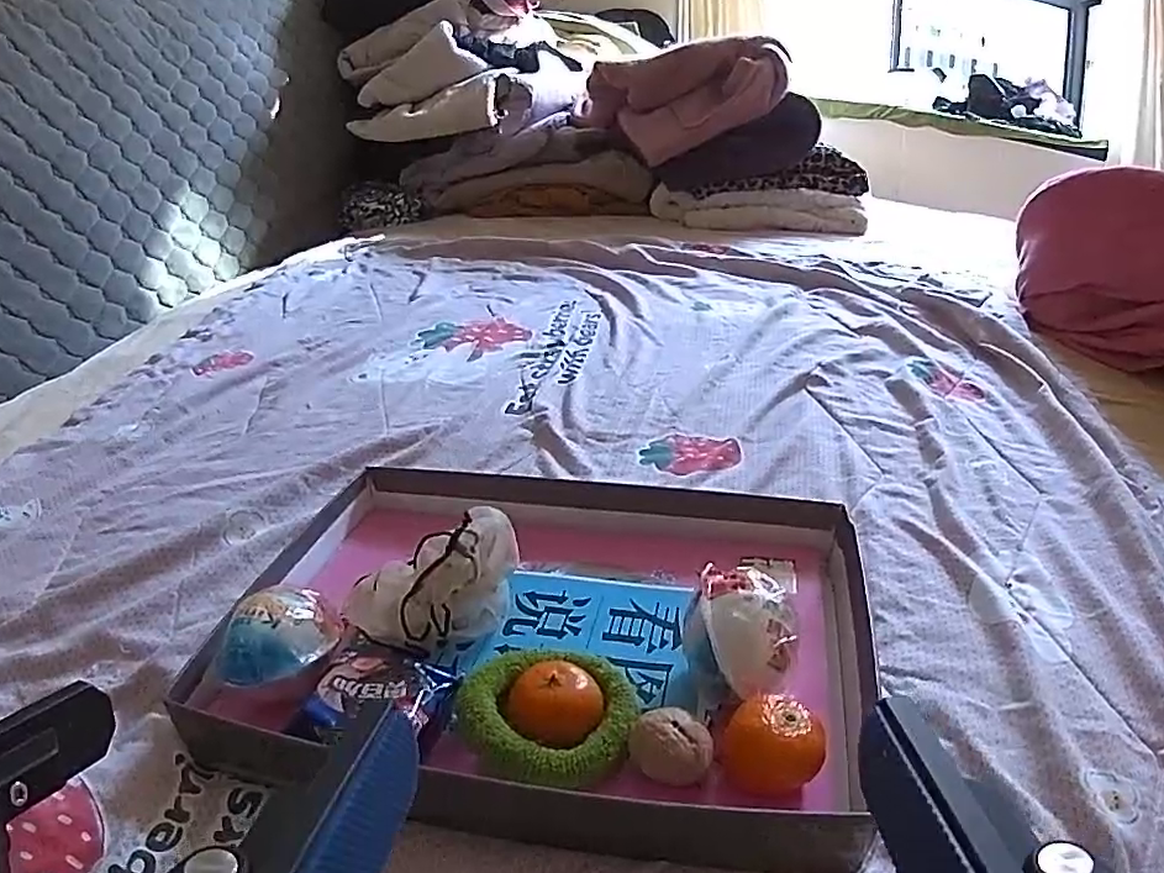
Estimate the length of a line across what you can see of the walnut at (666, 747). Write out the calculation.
Actual span ~ 3.3 cm
Endpoints: (628, 747), (712, 747)
Apparent span = 712 - 628 = 84 px
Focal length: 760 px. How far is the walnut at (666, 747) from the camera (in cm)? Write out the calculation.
Distance from the camera = focal length * actual span / apparent span = 760 * 3.3 / 84 = 29.9 cm
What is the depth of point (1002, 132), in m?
2.423
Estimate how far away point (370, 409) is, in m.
0.595
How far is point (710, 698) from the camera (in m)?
0.322
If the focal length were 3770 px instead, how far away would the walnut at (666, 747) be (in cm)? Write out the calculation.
Distance from the camera = focal length * actual span / apparent span = 3770 * 3.3 / 84 = 148.1 cm
